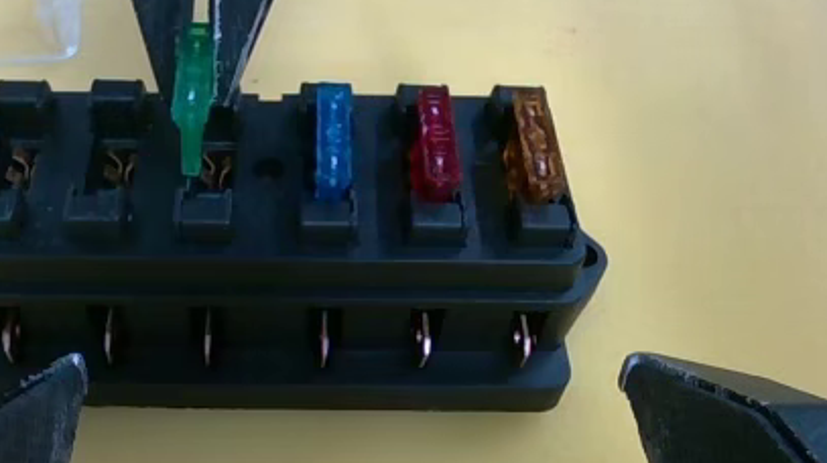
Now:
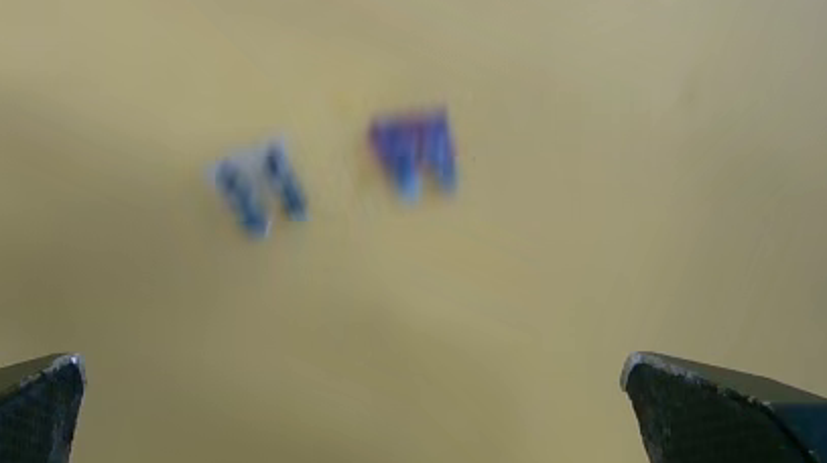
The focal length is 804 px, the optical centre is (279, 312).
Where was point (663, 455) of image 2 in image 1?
on the gripper
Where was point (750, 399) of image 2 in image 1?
on the gripper
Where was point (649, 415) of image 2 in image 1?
on the gripper
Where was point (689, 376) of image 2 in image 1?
on the gripper
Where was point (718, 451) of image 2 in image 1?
on the gripper
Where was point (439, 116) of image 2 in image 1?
out of view
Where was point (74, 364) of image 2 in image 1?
on the gripper
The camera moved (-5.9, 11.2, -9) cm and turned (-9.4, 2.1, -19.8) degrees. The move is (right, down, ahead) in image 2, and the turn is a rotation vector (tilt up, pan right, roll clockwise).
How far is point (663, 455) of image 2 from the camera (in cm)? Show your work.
In image 1: it moves with the camera, so can't triangulate
Depth by eye ~ 9.3 cm
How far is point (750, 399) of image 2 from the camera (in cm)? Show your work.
In image 1: it moves with the camera, so can't triangulate
Depth by eye ~ 7.7 cm
